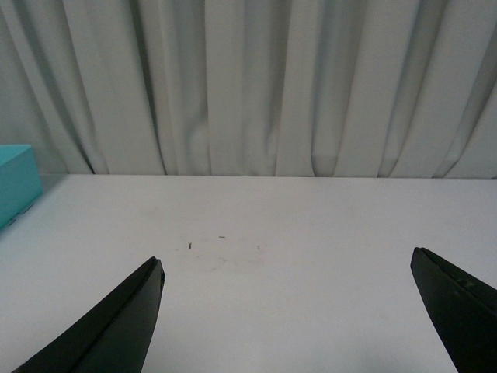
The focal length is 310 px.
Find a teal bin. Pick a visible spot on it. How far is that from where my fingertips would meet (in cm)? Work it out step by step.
Where the fingertips would meet: at (273, 259), depth ≈ 10.0 cm
Teal bin: at (16, 163), depth ≈ 54.4 cm
Forward = object depth − fingertip depth = 54.4 − 10.0 = 44.4 cm
Right of the fingertips ≈ -42.0 cm
Down from the fingertips ≈ -7.0 cm
Total distance = √(forward² + right² + down²) = √(44.4² + (-42.0)² + (-7.0)²) = 61.5 cm
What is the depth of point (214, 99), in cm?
56.0
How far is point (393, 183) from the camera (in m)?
0.67
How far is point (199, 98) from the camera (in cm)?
57.4
